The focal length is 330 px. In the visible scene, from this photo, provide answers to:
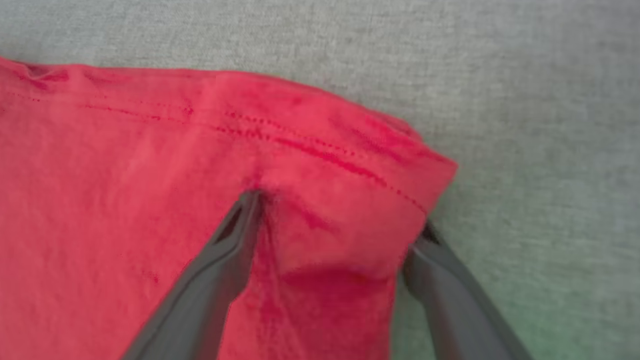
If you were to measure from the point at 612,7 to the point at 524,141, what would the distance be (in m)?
0.045

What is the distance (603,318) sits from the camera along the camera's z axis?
3.14 inches

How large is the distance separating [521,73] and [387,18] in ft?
0.148

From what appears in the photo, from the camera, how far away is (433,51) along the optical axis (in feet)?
0.331

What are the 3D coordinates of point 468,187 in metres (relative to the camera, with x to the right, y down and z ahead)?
(0.043, 0.002, 0.093)

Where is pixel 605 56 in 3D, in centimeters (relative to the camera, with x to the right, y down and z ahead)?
(7.9, -3.4, 8.6)

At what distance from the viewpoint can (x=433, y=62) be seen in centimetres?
10.1

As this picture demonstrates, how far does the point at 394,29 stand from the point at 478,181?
5.6 cm

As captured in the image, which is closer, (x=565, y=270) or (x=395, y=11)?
(x=565, y=270)

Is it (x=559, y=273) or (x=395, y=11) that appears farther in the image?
(x=395, y=11)

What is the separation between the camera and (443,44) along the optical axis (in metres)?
0.100

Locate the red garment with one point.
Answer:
(63, 211)

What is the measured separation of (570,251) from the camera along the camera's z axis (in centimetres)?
8.4

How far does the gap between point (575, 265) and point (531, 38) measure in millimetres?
65

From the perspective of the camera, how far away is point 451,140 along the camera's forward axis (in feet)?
0.315

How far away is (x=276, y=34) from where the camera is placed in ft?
0.387

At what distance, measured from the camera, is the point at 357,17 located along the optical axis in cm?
11.0
